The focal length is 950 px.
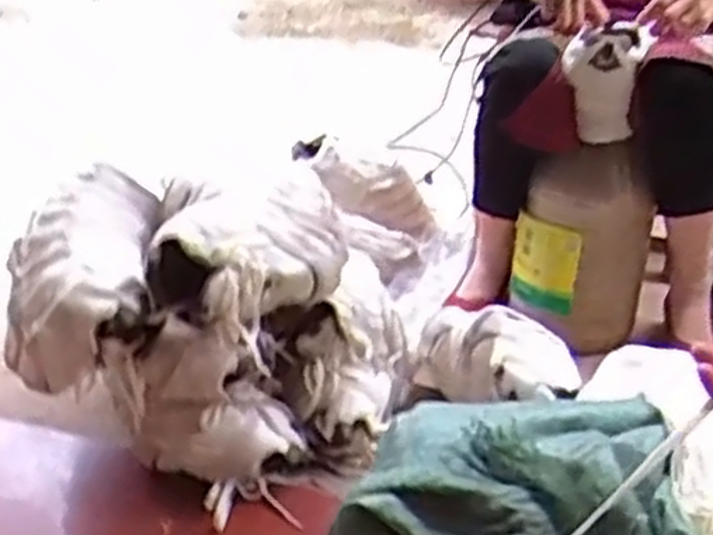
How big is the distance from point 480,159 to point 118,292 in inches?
25.96

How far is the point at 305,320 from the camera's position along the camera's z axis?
1.155m

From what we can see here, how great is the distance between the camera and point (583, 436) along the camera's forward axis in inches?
34.03

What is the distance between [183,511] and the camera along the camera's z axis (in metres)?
1.182

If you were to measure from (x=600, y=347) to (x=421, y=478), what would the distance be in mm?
751

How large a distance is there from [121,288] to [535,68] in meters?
0.707

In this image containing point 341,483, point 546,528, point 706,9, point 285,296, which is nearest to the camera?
point 546,528

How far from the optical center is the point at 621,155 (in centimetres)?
145.9

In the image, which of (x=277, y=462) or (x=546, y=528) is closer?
(x=546, y=528)

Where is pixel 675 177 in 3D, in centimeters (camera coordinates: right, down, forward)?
(46.9, -13.2, 141.1)

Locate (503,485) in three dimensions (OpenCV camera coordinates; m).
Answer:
(0.127, 0.189, 0.830)

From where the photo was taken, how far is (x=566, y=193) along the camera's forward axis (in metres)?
1.509

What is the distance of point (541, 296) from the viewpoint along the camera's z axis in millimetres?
1520

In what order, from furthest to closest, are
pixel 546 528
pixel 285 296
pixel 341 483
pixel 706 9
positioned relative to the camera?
1. pixel 706 9
2. pixel 341 483
3. pixel 285 296
4. pixel 546 528

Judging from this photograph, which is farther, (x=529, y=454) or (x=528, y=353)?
(x=528, y=353)

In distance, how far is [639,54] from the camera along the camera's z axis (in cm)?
136.8

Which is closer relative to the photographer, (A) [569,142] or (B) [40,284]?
(B) [40,284]

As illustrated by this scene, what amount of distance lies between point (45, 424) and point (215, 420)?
0.994 ft

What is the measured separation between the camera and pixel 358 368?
1.204m

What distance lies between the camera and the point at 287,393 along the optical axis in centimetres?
122.9

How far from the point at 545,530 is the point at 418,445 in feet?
0.461

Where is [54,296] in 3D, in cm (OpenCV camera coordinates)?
(-34.6, 3.4, 108.4)

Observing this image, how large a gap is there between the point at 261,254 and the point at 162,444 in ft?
0.903
